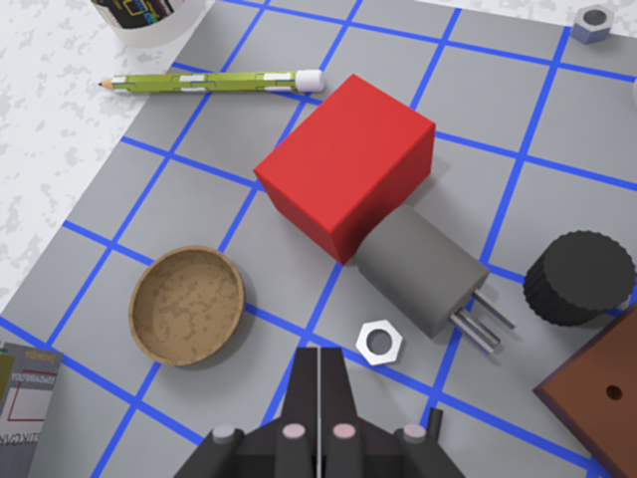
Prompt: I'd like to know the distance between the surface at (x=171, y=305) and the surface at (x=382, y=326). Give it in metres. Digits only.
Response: 0.097

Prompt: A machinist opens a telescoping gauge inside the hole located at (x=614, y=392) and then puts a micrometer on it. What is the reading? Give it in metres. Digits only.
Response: 0.005

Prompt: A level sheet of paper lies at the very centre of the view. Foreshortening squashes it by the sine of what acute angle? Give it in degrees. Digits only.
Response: 65

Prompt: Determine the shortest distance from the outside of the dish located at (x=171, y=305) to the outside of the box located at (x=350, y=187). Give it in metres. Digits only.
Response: 0.032

